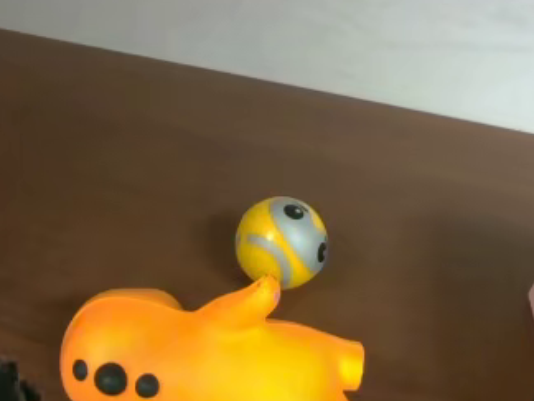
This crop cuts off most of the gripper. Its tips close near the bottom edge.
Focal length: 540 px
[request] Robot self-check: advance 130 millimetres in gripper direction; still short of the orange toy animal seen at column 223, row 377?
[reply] nope
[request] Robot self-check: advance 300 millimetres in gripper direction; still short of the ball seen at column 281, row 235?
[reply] nope
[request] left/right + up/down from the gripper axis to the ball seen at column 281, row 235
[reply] 3 millimetres to the left, 83 millimetres down
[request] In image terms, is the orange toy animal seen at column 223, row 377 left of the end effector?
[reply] yep
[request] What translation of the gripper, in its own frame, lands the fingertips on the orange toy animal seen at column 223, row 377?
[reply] 25 millimetres to the left, 87 millimetres down, 90 millimetres forward
